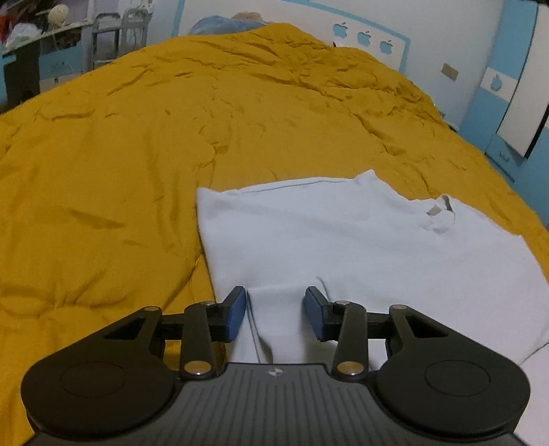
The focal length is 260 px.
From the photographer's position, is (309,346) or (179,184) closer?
(309,346)

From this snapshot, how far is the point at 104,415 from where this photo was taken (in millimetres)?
36

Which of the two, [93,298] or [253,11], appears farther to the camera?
[253,11]

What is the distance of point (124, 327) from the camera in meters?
0.077

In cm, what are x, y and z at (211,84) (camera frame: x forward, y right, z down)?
(55.6, -15.2, -33.6)

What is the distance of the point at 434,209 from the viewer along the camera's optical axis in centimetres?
28.4

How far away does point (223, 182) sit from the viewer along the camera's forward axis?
0.828ft

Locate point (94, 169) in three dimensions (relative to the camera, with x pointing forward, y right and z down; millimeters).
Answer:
(223, -190, -58)

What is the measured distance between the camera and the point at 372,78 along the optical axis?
3.301 ft

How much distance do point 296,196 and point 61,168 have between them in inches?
10.24

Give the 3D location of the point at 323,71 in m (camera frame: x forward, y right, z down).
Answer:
(0.995, 0.213, -0.670)

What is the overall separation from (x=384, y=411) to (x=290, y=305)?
3.93 inches

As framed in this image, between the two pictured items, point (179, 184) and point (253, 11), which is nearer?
point (179, 184)

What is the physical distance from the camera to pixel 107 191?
0.204 m

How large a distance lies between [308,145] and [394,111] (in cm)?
61.8

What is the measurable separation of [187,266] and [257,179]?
0.132m

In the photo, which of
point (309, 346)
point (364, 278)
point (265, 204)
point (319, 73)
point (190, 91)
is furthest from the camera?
point (319, 73)

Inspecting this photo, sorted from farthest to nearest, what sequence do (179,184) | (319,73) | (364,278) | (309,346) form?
(319,73) → (179,184) → (364,278) → (309,346)

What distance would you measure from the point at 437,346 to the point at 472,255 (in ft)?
0.807

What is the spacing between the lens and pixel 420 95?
3.906ft

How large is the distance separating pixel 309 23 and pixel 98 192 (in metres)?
1.695

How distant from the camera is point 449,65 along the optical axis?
139.8 centimetres

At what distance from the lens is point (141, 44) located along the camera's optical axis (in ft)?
4.013
